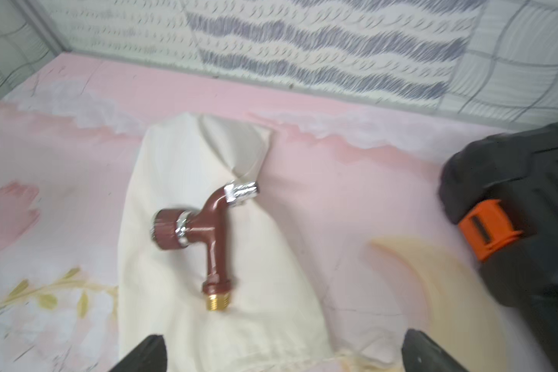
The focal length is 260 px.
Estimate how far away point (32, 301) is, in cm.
28.0
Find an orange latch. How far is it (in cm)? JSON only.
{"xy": [486, 226], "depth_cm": 22.1}
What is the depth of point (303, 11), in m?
0.356
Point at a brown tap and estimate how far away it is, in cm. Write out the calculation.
Pixel: (182, 227)
Opposite edges: (153, 225), (227, 244)
Size in pixels = sqrt((227 - 153)^2 + (244 - 225)^2) = 76 px
Physical size ≈ 7.3 cm
Depth = focal length * physical size / size in pixels = 260 * 7.3 / 76 = 25.0 cm
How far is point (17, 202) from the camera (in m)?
0.358
